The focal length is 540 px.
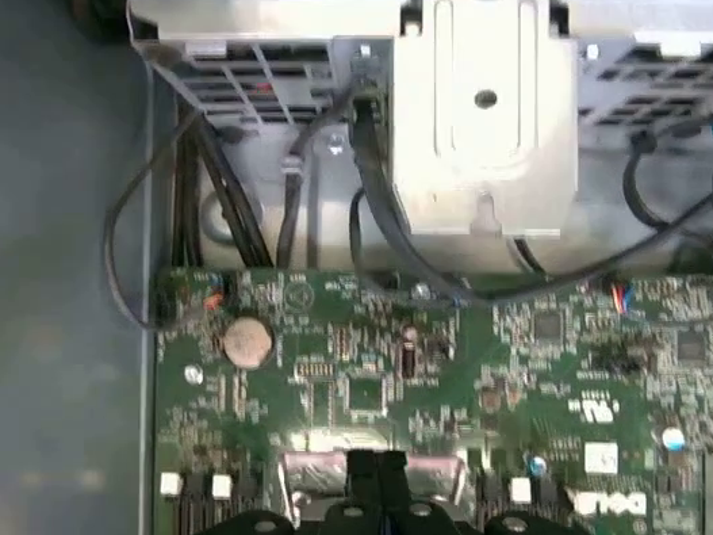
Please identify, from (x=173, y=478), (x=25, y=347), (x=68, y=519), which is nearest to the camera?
(x=25, y=347)

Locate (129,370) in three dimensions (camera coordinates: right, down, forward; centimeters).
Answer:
(-8.8, 4.0, 20.5)

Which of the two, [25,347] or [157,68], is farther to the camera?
[157,68]

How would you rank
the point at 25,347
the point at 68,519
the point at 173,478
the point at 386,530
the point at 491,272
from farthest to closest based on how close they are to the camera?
the point at 491,272
the point at 173,478
the point at 68,519
the point at 25,347
the point at 386,530

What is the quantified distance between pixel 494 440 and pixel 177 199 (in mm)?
170

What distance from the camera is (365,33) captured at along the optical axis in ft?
0.472

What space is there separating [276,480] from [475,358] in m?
0.096

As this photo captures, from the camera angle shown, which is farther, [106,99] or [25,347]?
[106,99]

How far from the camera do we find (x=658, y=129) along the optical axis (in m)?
0.230

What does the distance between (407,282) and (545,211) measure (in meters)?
0.089

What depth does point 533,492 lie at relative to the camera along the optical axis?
207 millimetres

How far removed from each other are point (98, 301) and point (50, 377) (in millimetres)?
34

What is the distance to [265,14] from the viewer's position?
144mm

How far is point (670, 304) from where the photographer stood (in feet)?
0.724

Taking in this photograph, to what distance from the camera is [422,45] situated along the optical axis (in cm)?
14.2

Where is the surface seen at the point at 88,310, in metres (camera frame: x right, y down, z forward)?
(-0.088, 0.014, 0.174)

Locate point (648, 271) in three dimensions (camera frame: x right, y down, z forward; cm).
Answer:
(12.3, 0.2, 22.9)

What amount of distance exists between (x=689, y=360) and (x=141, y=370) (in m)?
0.223

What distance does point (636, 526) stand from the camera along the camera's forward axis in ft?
0.721

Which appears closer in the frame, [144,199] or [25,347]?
[25,347]

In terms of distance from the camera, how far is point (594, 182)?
23.5 cm

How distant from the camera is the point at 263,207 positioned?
240mm

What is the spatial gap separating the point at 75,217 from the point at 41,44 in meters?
0.050
